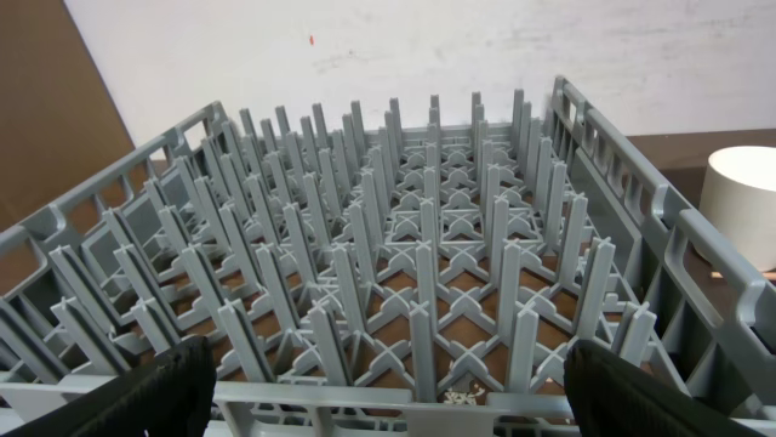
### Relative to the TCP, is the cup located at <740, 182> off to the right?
yes

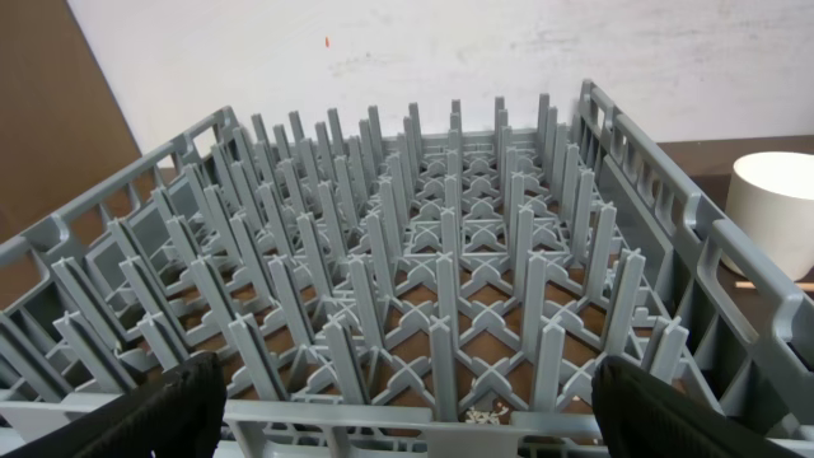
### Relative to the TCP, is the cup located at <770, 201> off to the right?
yes

